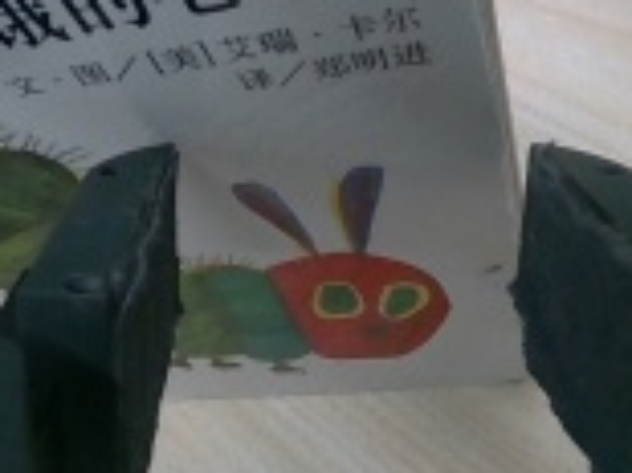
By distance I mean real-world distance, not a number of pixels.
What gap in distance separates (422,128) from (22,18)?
0.043 metres

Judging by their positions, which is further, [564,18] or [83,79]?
[564,18]

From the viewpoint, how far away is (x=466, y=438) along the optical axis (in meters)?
0.175

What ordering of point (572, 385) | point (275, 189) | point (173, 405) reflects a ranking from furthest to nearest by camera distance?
point (173, 405) → point (275, 189) → point (572, 385)

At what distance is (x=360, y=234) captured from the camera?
0.123m

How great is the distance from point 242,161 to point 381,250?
32mm

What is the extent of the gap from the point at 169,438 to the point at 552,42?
0.406ft

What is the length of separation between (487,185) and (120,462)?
0.055 metres

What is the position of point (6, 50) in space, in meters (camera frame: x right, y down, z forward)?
(-0.032, -0.019, 0.088)

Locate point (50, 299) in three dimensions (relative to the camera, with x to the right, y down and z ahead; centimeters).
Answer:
(-2.1, 0.5, 7.0)

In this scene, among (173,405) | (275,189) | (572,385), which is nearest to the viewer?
(572,385)

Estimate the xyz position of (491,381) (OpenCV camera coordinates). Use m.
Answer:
(0.033, 0.028, 0.176)

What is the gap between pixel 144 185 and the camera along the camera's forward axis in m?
0.091

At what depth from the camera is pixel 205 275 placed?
0.141 meters

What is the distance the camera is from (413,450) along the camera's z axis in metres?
0.177

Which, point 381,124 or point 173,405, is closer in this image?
point 381,124

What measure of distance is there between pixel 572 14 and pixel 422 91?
13.1 centimetres

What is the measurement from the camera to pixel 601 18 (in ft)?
0.672

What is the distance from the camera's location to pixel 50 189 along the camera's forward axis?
116 millimetres

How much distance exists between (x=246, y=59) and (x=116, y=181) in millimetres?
19

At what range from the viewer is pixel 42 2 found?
83mm

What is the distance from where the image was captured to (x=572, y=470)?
6.59 inches
